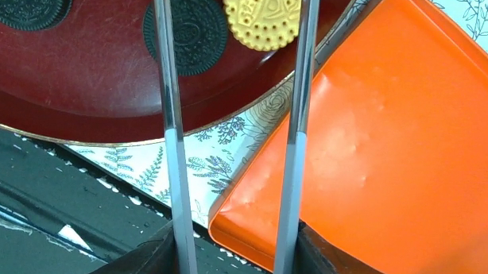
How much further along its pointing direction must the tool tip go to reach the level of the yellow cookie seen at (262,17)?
10.6 cm in the pointing direction.
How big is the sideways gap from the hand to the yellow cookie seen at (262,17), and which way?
That's 1.4 cm to the right.
